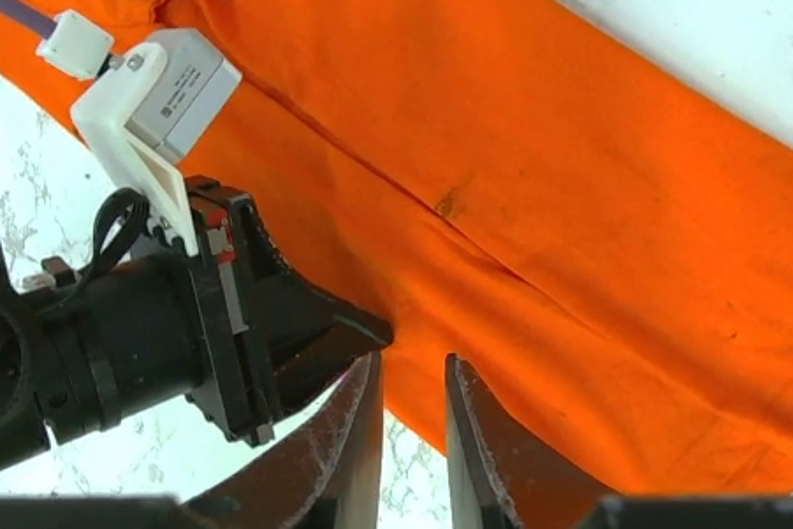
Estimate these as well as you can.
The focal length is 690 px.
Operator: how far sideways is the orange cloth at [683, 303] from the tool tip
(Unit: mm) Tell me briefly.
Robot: Approximately 116mm to the right.
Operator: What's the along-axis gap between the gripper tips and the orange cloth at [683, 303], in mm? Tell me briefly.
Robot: Approximately 102mm.
